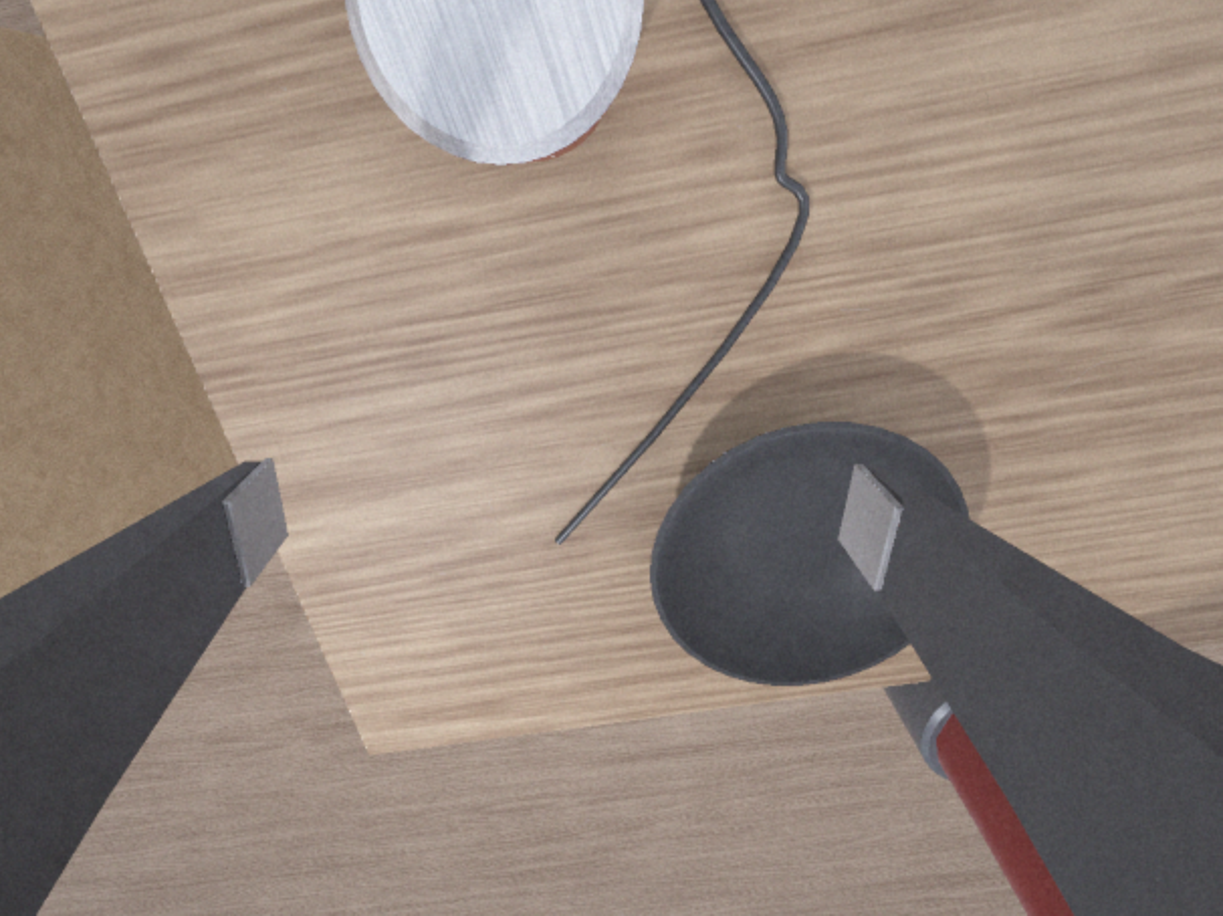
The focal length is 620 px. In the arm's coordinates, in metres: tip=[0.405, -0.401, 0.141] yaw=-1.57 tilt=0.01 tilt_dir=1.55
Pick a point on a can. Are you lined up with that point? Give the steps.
Can: pixel (497, 41)
Going straight down, the gripper lands at: (572, 303)
Gap right in the picture ≈ -0.017 m
Gap up in the picture ≈ 0.084 m
Picture right, in the arm's axes = (cos(yaw), sin(yaw)) = (cos(-1.57), sin(-1.57)) = (0.001, -1.000)
Picture up, in the arm's axes = (-sin(yaw), cos(yaw)) = (1.000, 0.001)
Move = gap right * picture right + gap up * picture up = -0.017 * (0.001, -1.000) + 0.084 * (1.000, 0.001) = (0.084, 0.017) m
Goal = tip + move = (0.405, -0.401) + (0.084, 0.017) = (0.489, -0.384) m
Length of the move = sqrt(0.084^2 + 0.017^2) = 0.086 m
Lined up (within 0.02 m)? 0.086 >= 0.02, so no
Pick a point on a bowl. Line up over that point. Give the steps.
Bowl: pixel (782, 555)
Going straight down, the gripper lands at: (572, 303)
Gap right in the picture ≈ 0.113 m
Gap up in the picture ≈ -0.132 m
Picture right, in the arm's axes = (cos(yaw), sin(yaw)) = (cos(-1.57), sin(-1.57)) = (0.001, -1.000)
Picture up, in the arm's axes = (-sin(yaw), cos(yaw)) = (1.000, 0.001)
Move = gap right * picture right + gap up * picture up = 0.113 * (0.001, -1.000) + (-0.132) * (1.000, 0.001) = (-0.132, -0.113) m
Goal = tip + move = (0.405, -0.401) + (-0.132, -0.113) = (0.273, -0.514) m
Length of the move = sqrt((-0.132)^2 + (-0.113)^2) = 0.174 m
Lined up to begin with (within 0.02 m)? 0.174 >= 0.02, so no
